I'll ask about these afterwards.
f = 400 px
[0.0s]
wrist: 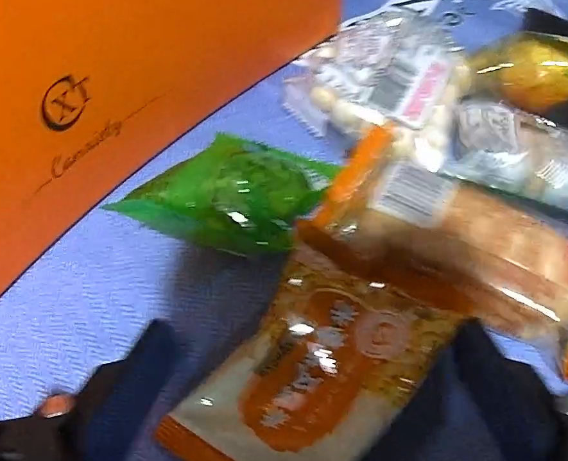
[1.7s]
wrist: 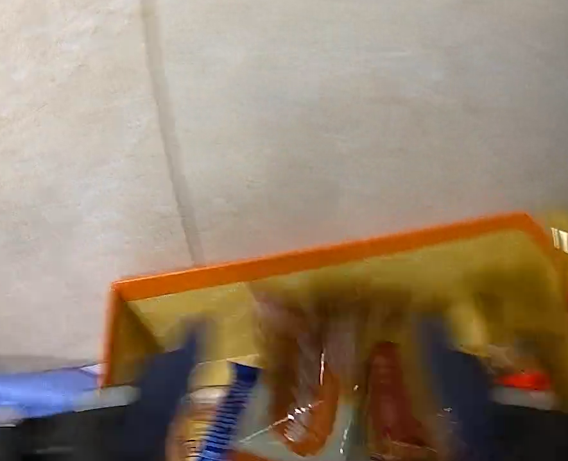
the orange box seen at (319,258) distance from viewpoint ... 11 inches
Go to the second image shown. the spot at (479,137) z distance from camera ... 10 inches
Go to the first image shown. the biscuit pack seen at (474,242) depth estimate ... 4 inches
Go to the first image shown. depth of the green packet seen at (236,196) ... 5 inches
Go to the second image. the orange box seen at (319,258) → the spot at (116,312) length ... 6 inches
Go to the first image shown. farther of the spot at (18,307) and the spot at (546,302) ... The spot at (18,307)
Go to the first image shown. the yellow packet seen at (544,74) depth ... 5 inches
